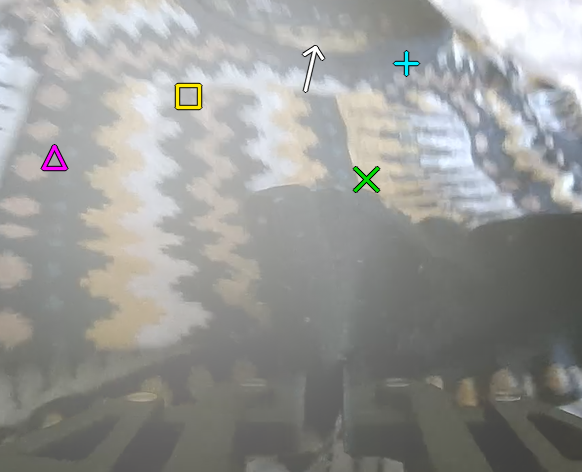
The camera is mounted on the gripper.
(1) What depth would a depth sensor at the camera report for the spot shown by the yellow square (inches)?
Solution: 8.3 inches
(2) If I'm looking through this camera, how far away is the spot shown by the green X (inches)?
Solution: 8.8 inches
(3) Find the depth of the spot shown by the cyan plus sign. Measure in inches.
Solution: 11.8 inches
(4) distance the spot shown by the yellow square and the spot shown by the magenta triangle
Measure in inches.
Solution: 2.6 inches
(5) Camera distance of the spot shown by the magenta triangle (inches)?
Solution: 6.8 inches
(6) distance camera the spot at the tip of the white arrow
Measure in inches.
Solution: 11.0 inches
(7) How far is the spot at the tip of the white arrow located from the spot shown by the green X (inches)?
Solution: 4.1 inches
